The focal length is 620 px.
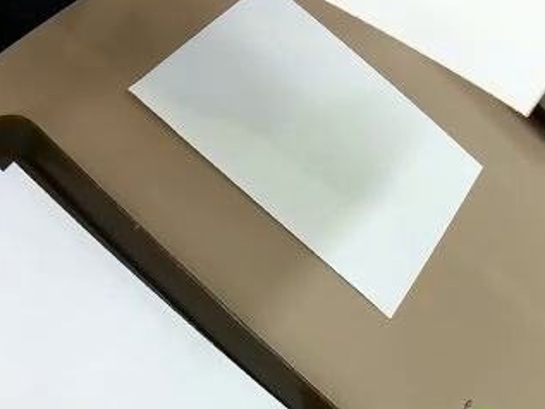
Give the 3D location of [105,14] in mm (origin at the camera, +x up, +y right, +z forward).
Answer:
(174, -150, 533)

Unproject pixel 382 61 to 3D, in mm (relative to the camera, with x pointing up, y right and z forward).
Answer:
(150, 114, 628)

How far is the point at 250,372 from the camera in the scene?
0.444m

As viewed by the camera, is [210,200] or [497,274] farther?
[497,274]

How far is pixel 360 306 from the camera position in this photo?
50.5 cm

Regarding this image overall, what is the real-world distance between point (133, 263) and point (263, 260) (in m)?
0.106

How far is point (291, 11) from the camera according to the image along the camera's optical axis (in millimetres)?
612

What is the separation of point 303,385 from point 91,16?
1.200ft

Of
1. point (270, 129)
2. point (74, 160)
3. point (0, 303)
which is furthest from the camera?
point (270, 129)

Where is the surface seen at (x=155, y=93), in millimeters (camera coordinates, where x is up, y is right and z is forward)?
(95, -99, 518)

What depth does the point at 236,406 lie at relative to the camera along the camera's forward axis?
1.417ft

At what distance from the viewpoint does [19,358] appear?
391mm

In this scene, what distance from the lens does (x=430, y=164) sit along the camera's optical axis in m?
0.594

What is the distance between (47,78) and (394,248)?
1.092ft

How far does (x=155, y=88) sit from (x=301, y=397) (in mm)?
282

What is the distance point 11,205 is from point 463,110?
461 millimetres

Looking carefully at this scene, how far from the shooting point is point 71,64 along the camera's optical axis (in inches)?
19.77

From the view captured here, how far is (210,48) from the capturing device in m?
0.557

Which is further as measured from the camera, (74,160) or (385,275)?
(385,275)

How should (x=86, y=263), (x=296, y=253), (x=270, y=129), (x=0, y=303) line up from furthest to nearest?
1. (x=270, y=129)
2. (x=296, y=253)
3. (x=86, y=263)
4. (x=0, y=303)

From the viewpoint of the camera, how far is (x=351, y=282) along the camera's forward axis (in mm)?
512

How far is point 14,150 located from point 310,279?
25.5 centimetres

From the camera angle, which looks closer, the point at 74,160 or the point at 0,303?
the point at 0,303
